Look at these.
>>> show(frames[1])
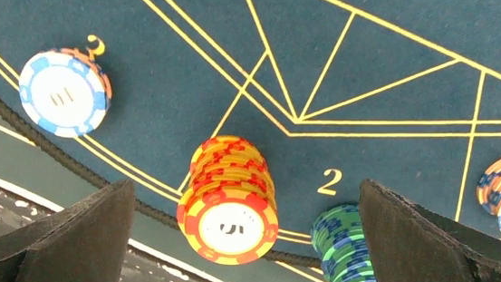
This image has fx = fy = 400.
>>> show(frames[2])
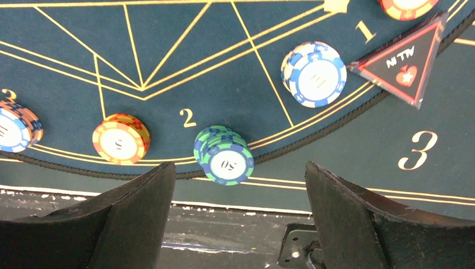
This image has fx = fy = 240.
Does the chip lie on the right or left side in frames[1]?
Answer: left
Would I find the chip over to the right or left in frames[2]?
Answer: right
